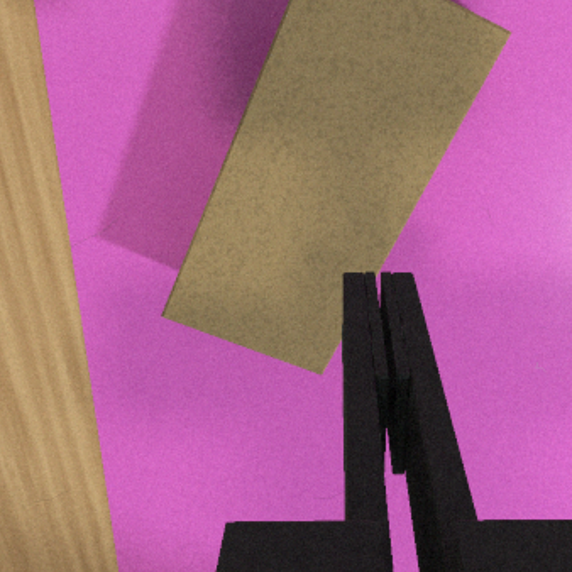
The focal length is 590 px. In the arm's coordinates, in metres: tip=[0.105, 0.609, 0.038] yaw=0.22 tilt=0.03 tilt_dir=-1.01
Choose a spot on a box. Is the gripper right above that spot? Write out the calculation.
Box: at (330, 153)
Spot straight below the gripper: (360, 189)
Gap right in the image ≈ -0.009 m
Gap up in the image ≈ 0.011 m
Image right, in the arm's axes = (cos(yaw), sin(yaw)) = (cos(0.22), sin(0.22)) = (0.976, 0.218)
Image up, in the arm's axes = (-sin(yaw), cos(yaw)) = (-0.218, 0.976)
Move = gap right × image right + gap up × image up = -0.009 × (0.976, 0.218) + 0.011 × (-0.218, 0.976) = (-0.011, 0.009) m
Target = tip + move = (0.105, 0.609) + (-0.011, 0.009) = (0.094, 0.618) m
Length of the move = √((-0.011)² + 0.009²) = 0.014 m
Lined up (within 0.02 m)? 0.014 < 0.02, so yes
